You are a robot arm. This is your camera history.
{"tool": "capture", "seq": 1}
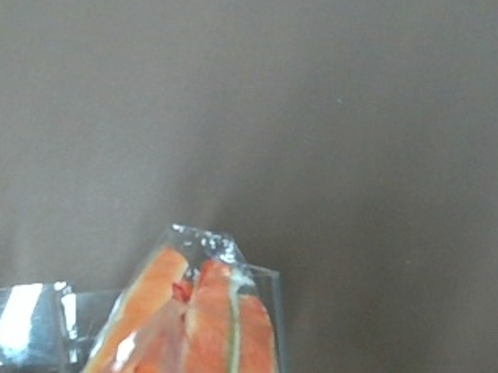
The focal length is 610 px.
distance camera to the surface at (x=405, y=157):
376 mm
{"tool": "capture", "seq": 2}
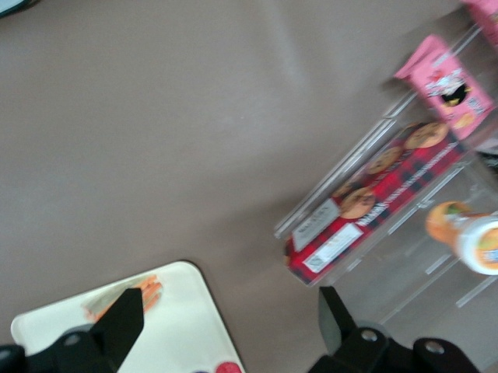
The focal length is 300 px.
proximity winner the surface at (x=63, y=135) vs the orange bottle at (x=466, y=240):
the orange bottle at (x=466, y=240)
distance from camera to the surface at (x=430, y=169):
325 mm
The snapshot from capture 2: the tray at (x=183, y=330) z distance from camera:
518 mm
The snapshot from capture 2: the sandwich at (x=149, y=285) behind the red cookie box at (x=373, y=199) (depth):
168 mm
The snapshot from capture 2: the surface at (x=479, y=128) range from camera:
407 mm
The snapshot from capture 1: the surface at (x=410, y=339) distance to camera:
367 mm
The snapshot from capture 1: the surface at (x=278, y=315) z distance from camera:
355 mm
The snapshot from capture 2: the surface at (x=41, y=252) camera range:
515 mm
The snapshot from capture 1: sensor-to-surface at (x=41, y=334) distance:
336 mm
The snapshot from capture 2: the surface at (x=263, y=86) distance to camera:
431 mm
